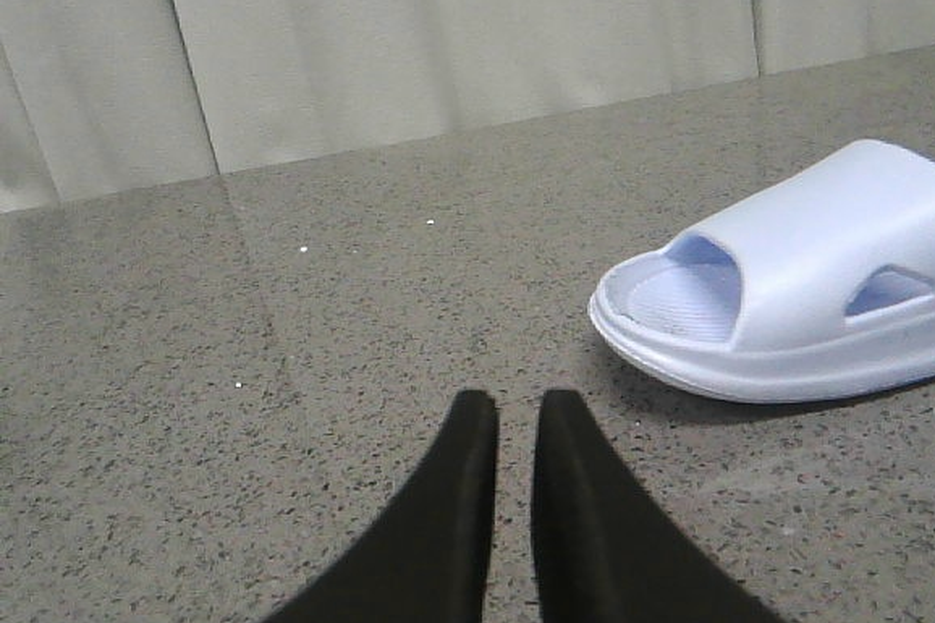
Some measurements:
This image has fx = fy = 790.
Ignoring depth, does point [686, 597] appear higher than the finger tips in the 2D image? No.
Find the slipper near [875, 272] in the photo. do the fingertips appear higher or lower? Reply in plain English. The fingertips are lower in the photo.
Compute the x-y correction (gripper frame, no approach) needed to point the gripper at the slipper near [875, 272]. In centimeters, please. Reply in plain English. To line the gripper up with the slipper near [875, 272] in its own frame, it should move 11.0 cm to the right and 2.8 cm down.
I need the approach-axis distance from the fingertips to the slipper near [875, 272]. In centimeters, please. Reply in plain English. The axial distance from the jaws to the slipper near [875, 272] is 12.4 cm.
